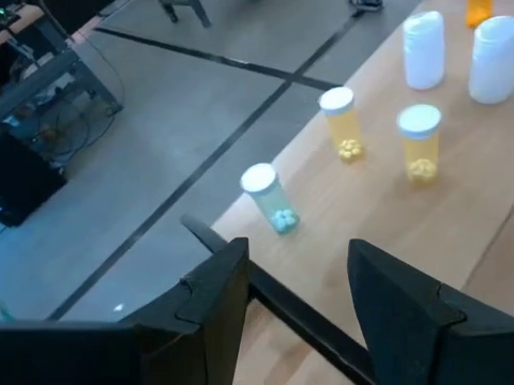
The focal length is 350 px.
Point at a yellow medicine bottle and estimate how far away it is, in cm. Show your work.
Position in the image: (336, 102)
Opposite edges: (330, 129), (356, 120)
Apparent size = √((356 - 330)² + (129 - 120)²) = 28 px
True size ≈ 2.3 cm
Distance = focal length × true size / apparent size = 350 × 2.3 / 28 = 28.7 cm
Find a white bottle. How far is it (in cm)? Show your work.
Position in the image: (424, 25)
Opposite edges: (403, 51), (444, 50)
Apparent size = √((444 - 403)² + (51 - 50)²) = 41 px
True size ≈ 3.4 cm
Distance = focal length × true size / apparent size = 350 × 3.4 / 41 = 29.0 cm
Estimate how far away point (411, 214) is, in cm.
25.7
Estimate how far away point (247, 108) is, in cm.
216.2
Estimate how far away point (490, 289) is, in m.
0.340
